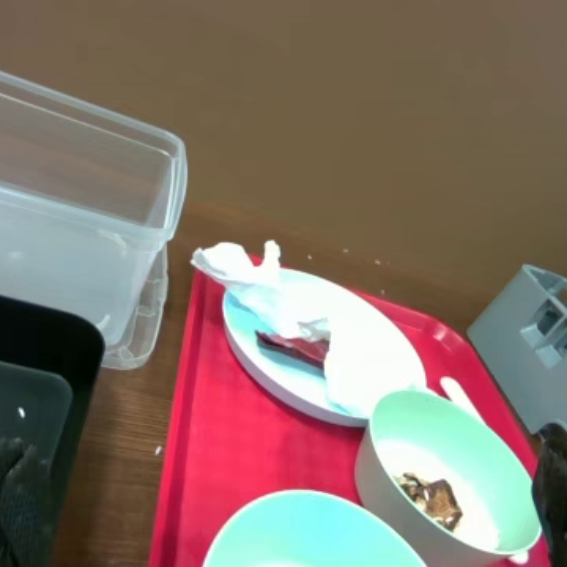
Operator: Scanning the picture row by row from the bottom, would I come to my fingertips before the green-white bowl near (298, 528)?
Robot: no
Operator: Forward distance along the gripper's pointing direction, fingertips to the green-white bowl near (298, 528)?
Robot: approximately 99 millimeters
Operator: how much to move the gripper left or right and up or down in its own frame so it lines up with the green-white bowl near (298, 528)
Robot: 4 millimeters to the right / 142 millimeters down
